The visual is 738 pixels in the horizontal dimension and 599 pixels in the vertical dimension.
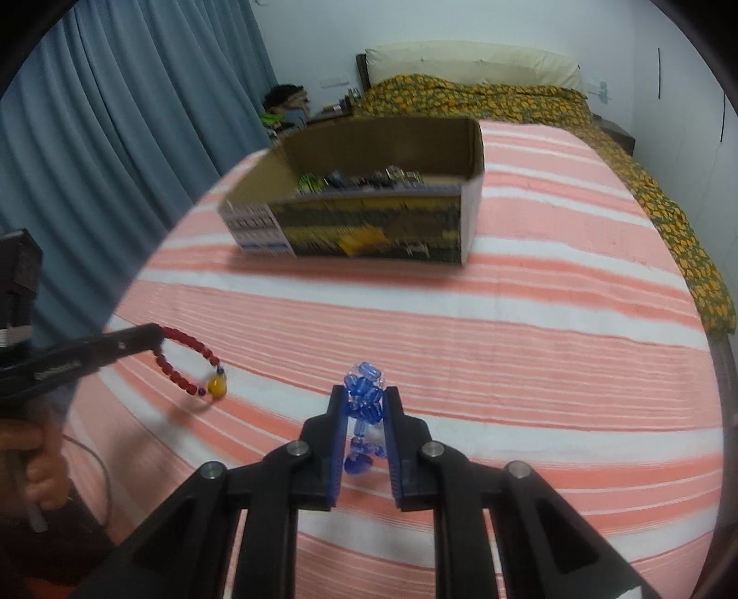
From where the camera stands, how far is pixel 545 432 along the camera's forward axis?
15.5cm

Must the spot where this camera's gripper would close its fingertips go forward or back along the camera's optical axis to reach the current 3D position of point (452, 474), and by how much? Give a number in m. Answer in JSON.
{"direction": "back", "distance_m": 0.065}

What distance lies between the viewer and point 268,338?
0.850 feet

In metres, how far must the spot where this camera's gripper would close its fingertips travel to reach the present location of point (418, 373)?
0.087

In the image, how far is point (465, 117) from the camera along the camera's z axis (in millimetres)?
278

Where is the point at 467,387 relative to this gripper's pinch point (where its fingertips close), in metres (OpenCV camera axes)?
(0.075, 0.013, 0.062)

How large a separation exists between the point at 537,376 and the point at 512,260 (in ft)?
0.398

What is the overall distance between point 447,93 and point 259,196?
71.33 inches

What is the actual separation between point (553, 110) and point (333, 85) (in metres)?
1.775

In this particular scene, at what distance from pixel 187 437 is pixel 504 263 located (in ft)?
1.134

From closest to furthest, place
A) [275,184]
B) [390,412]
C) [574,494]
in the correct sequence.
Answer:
[390,412] < [574,494] < [275,184]

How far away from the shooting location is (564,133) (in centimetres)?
42.0

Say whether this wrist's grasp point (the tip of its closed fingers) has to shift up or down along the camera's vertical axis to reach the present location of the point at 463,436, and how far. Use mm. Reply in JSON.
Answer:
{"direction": "down", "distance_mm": 43}

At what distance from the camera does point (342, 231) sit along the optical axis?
0.869 feet

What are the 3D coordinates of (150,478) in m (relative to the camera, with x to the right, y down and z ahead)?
(-0.214, 0.161, 0.190)

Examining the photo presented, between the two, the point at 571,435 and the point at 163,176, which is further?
the point at 163,176

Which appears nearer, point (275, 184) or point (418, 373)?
point (418, 373)

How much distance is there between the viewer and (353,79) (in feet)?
5.730

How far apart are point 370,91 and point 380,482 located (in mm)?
2251

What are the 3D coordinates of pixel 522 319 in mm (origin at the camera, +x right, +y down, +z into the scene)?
(132, 1, 210)

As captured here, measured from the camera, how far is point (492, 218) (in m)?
0.286

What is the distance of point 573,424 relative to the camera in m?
0.151

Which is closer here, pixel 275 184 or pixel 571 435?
pixel 571 435

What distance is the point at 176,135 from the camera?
108.1 centimetres

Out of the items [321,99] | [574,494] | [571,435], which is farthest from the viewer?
[321,99]

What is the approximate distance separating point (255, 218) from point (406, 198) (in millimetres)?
168

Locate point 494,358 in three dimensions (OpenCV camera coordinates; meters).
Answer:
(0.100, 0.030, 0.198)
